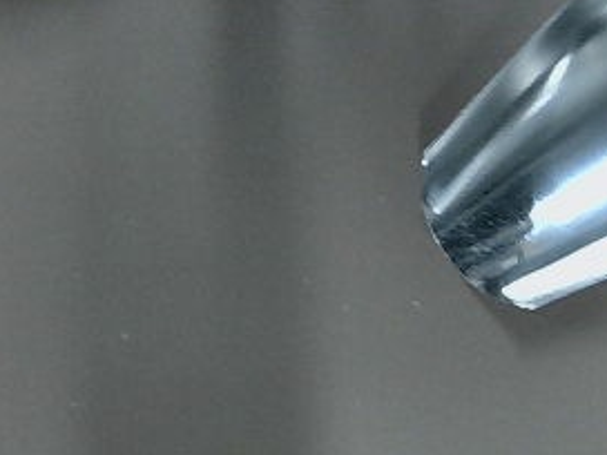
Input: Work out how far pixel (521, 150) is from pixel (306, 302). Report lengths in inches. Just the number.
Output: 4.0
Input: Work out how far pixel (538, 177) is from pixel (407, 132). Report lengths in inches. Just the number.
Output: 2.3
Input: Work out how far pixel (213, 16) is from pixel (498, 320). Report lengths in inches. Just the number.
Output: 6.5
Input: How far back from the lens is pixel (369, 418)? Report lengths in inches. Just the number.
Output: 15.7
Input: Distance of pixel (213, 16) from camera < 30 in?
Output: Yes
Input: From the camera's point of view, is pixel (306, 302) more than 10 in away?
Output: Yes
